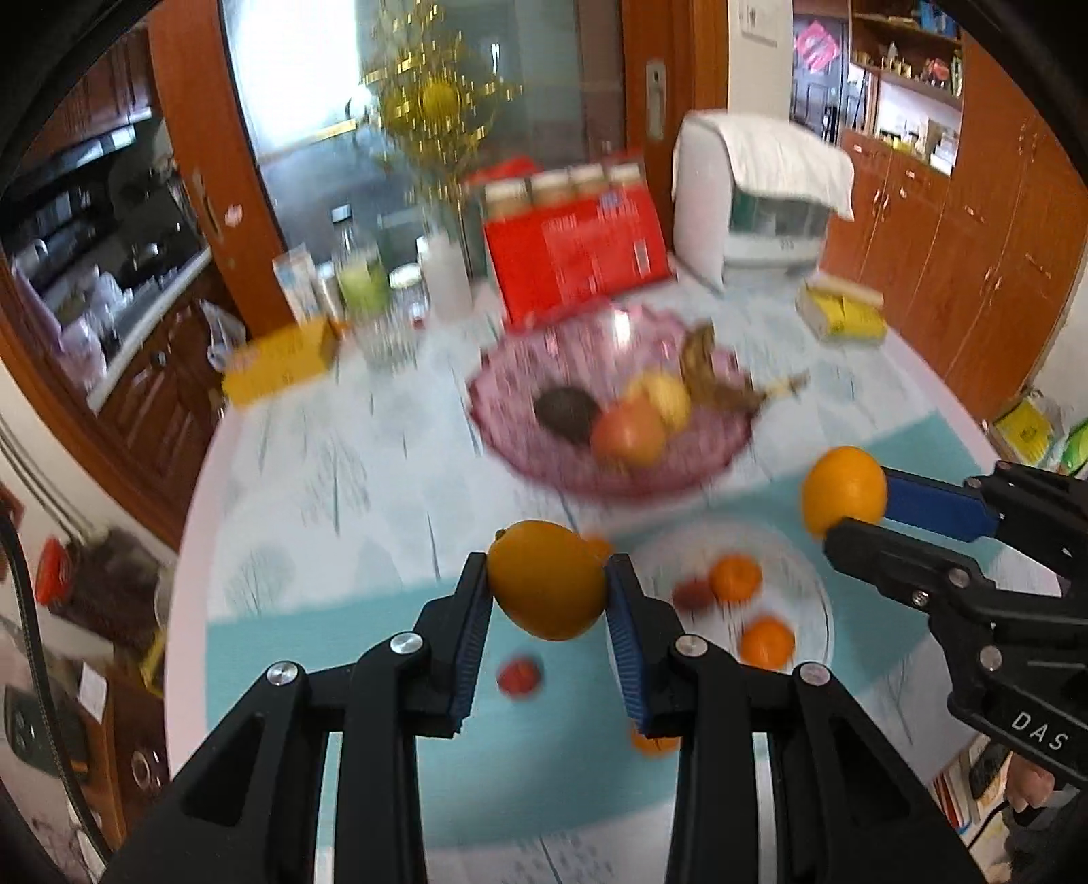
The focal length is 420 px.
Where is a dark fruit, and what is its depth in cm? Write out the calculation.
Pixel: (566, 412)
Opposite edges: (554, 436), (579, 385)
Size in pixels = sqrt((579 - 554)^2 + (436 - 385)^2) = 57 px
Physical size: about 5.5 cm
Depth = focal length * physical size / size in pixels = 420 * 5.5 / 57 = 40.5 cm
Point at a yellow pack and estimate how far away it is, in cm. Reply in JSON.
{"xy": [844, 313], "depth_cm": 47.6}
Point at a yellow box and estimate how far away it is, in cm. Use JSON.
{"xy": [283, 361], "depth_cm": 50.7}
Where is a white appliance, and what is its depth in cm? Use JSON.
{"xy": [755, 198], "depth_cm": 45.9}
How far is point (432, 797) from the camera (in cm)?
22.9
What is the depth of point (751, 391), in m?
0.331
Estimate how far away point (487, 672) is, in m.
0.294
